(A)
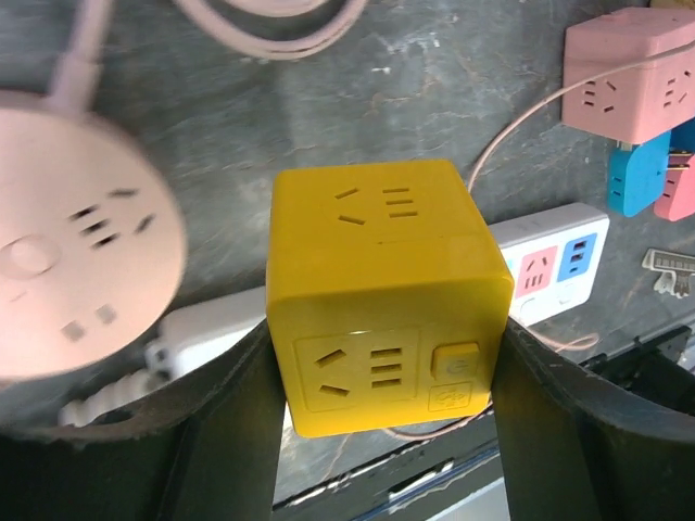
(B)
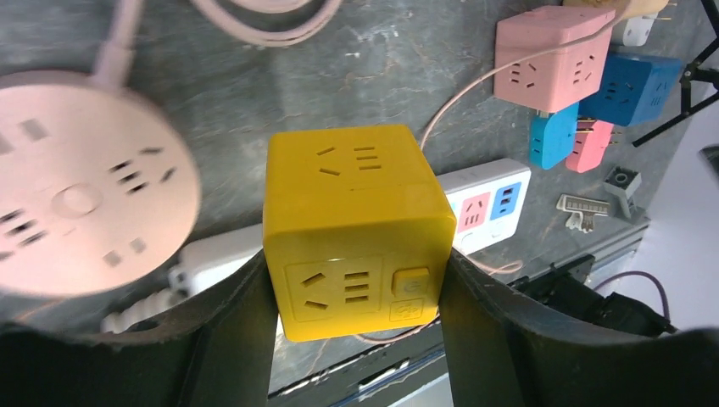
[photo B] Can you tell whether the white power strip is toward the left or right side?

left

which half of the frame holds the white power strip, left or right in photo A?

left

